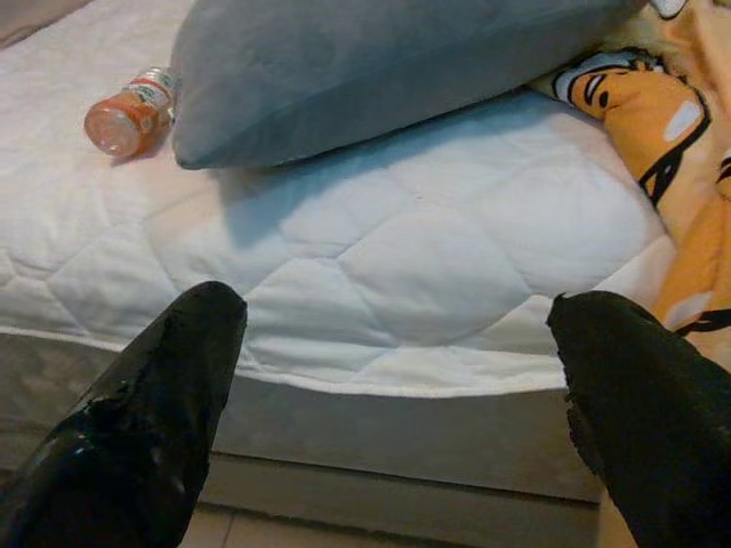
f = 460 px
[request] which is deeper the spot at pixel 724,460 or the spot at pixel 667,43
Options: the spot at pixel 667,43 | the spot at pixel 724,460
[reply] the spot at pixel 667,43
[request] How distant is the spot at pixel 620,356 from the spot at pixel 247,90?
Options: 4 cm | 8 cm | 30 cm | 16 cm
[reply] 30 cm
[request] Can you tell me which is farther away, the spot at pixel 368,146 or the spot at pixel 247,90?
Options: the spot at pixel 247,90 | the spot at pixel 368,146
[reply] the spot at pixel 368,146
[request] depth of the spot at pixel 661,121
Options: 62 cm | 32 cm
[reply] 32 cm
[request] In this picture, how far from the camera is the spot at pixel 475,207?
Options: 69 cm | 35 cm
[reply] 35 cm
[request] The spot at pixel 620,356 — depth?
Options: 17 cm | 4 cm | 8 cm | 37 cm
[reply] 8 cm
